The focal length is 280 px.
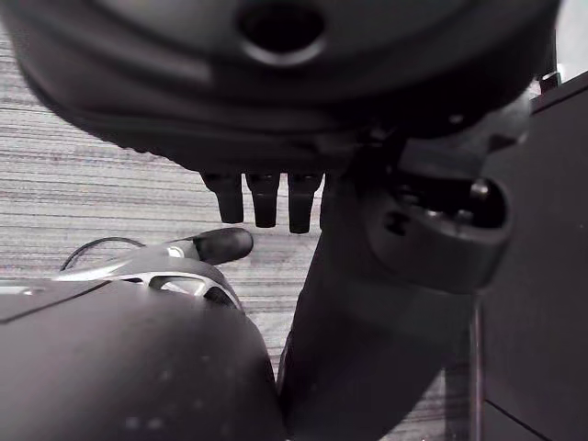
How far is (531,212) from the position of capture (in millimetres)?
340

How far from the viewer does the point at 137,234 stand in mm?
545

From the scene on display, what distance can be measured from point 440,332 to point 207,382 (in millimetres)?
62

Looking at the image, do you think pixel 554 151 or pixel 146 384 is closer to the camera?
pixel 146 384

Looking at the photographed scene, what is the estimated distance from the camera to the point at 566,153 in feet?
0.99

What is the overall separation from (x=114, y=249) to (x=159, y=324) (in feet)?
1.77

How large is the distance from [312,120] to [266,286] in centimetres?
56.4

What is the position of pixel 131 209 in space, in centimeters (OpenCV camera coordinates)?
(-32.0, -4.1, 54.6)

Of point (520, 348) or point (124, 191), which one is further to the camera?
point (124, 191)

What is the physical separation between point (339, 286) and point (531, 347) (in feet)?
1.34

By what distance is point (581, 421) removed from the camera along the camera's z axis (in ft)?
0.92

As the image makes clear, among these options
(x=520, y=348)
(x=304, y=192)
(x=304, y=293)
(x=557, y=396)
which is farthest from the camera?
(x=520, y=348)

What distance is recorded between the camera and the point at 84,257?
52.9cm

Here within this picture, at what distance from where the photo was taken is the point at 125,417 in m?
0.06

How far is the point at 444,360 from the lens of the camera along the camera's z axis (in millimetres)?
69

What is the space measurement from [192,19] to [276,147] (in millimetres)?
27

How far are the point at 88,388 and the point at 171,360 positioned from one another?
0.067 feet

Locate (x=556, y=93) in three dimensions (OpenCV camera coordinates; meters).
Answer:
(0.297, -0.156, 0.311)

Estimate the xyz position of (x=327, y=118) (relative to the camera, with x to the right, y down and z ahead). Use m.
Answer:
(0.006, -0.021, 0.051)

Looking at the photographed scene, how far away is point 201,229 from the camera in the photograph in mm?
569

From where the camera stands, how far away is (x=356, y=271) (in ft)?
0.22

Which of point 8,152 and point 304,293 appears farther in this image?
point 8,152

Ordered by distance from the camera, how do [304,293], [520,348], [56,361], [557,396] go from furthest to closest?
1. [520,348]
2. [557,396]
3. [304,293]
4. [56,361]
